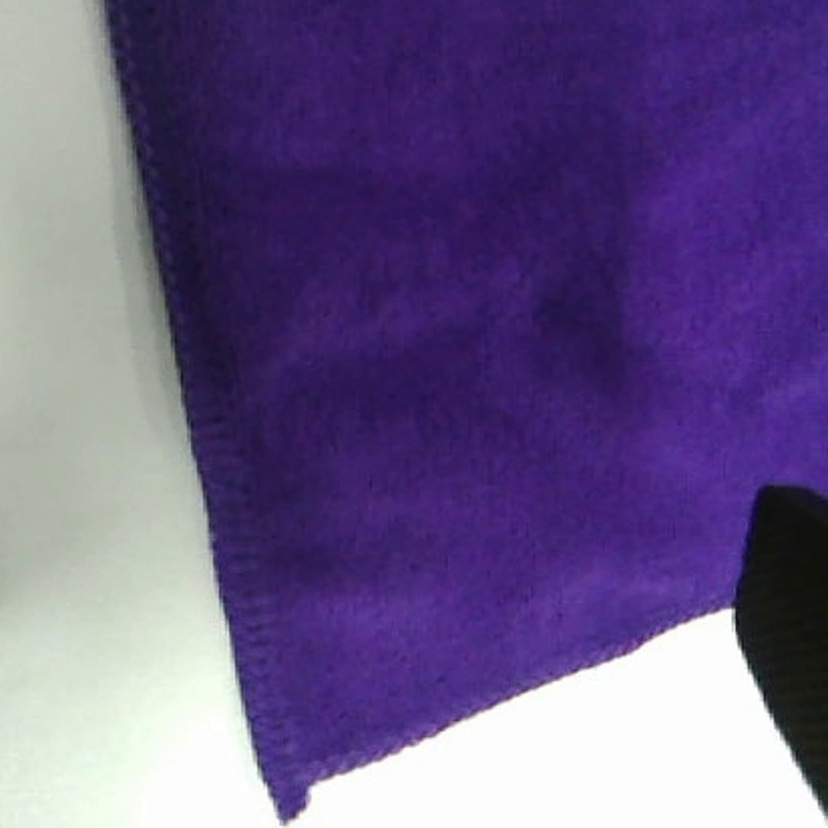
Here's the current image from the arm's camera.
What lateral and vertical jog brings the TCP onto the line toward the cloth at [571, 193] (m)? 0.033 meters right, 0.036 meters up.
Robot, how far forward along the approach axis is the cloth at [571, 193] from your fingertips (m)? About 0.040 meters.
